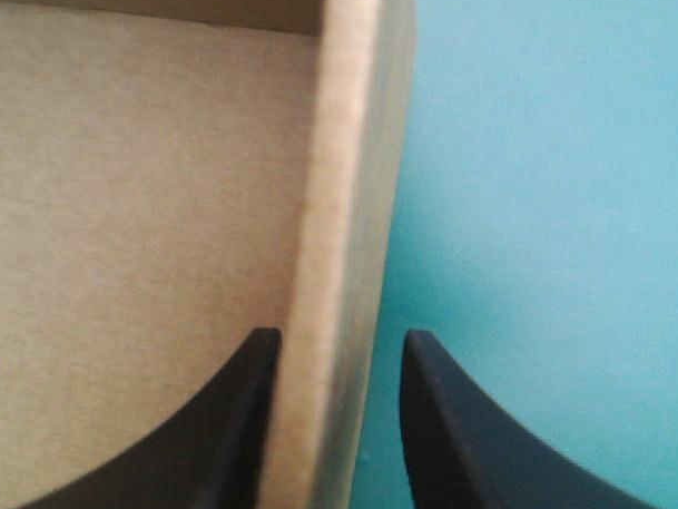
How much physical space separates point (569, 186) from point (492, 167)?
24mm

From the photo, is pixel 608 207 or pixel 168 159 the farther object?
pixel 608 207

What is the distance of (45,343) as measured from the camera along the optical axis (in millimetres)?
158

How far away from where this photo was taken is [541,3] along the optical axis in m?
0.164

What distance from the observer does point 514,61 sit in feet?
0.549

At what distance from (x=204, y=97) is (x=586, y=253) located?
12.4 centimetres

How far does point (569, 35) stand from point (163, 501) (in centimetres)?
16.5

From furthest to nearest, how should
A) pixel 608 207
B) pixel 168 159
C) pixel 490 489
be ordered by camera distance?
1. pixel 608 207
2. pixel 168 159
3. pixel 490 489

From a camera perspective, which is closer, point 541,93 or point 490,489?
point 490,489

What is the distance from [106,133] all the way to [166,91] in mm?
21

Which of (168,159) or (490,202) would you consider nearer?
(168,159)

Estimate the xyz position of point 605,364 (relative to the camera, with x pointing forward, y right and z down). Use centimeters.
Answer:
(17.9, 8.4, 3.5)

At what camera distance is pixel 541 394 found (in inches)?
7.14

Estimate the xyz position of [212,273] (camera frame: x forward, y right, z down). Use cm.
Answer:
(14.9, -3.4, 0.5)

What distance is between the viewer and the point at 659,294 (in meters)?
0.174

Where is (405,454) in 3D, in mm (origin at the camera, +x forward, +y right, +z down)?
(117, 14, 41)

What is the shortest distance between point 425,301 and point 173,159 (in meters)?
0.090

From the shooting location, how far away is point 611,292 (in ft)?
0.576

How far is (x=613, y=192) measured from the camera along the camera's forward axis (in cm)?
17.1

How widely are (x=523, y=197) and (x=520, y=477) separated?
119mm

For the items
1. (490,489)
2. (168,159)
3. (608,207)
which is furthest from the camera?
(608,207)

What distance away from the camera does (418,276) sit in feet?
0.589

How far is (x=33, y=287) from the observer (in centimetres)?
15.6
